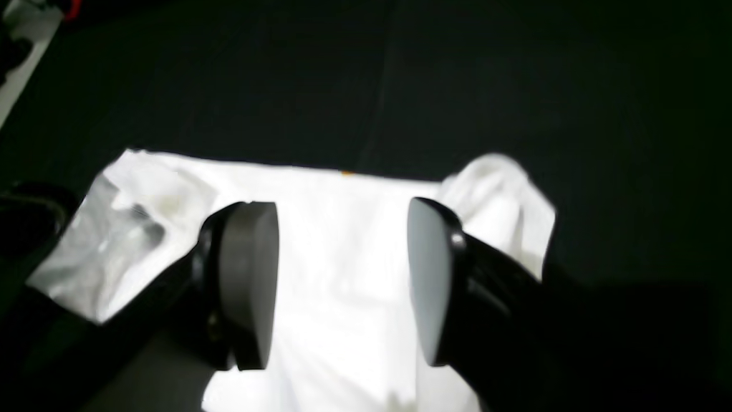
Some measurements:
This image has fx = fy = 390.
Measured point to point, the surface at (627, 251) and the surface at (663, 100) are 4 in apart.
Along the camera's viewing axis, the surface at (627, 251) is 10 in out.
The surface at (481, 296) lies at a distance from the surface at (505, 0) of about 14 in.
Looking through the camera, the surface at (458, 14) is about 14 in away.
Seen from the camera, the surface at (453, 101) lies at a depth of 13 in.
